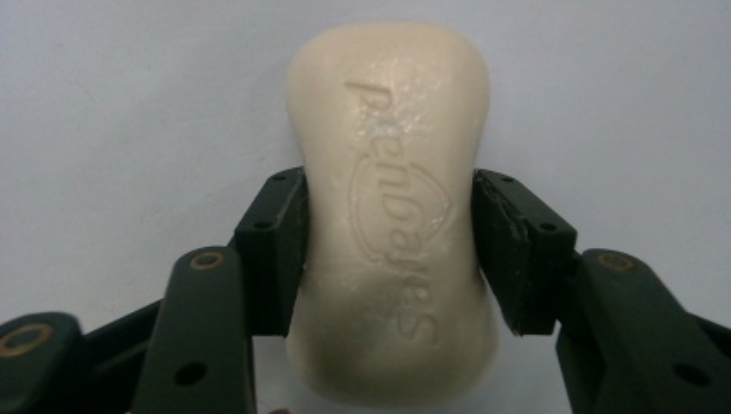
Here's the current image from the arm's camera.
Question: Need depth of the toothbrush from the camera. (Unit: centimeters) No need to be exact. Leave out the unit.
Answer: not in this picture

Question: Estimate the camera's range to the cream soap bar. (Unit: centimeters) No need to be exact. Leave out the unit.
Answer: 8

